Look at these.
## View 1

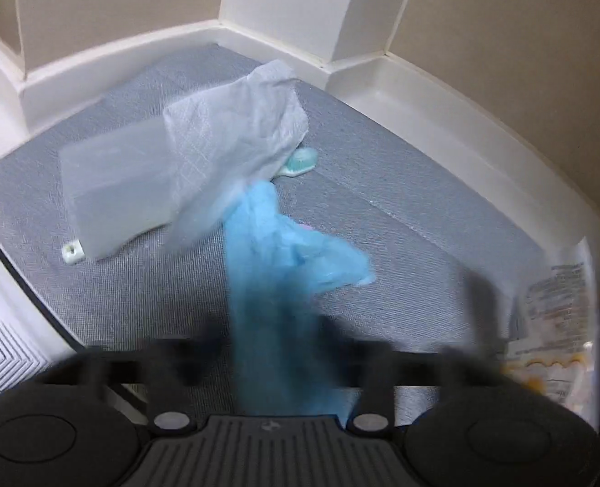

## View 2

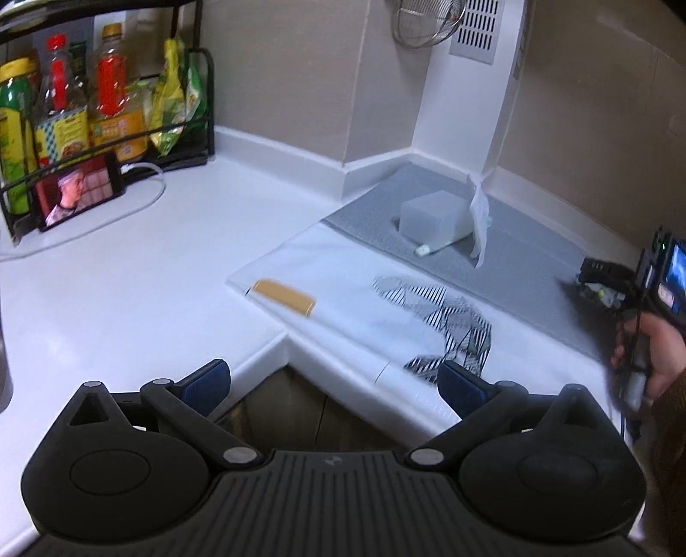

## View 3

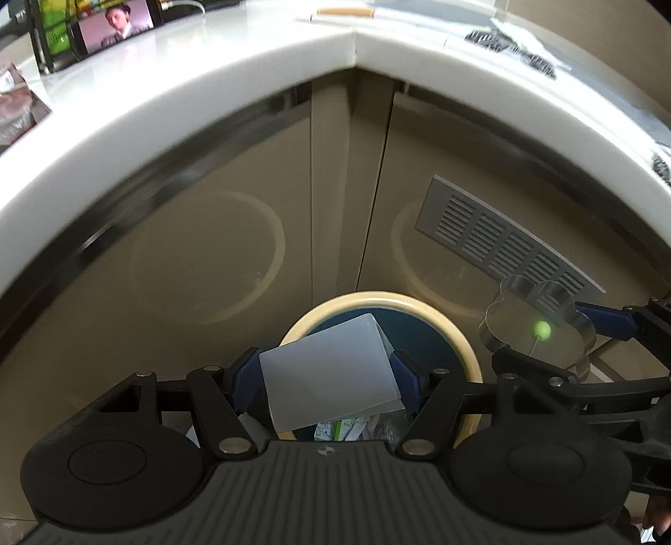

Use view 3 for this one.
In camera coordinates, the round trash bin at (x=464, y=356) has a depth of 41 centimetres.
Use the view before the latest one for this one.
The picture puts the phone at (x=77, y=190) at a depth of 35 centimetres.
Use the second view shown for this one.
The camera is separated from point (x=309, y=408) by 36 centimetres.
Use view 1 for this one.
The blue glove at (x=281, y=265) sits 16 centimetres from the camera.
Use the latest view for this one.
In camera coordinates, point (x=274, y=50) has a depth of 17 centimetres.
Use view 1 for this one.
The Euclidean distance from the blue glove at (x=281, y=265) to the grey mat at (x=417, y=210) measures 16 centimetres.
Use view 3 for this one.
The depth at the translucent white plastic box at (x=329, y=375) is 13 centimetres.
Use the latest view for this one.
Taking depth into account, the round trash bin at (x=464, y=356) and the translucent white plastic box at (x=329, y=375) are 34 centimetres apart.
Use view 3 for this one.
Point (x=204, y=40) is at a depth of 21 centimetres.
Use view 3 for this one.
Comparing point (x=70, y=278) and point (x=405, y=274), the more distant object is point (x=405, y=274).
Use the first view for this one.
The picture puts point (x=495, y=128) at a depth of 34 centimetres.
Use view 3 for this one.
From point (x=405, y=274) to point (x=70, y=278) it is 42 centimetres.
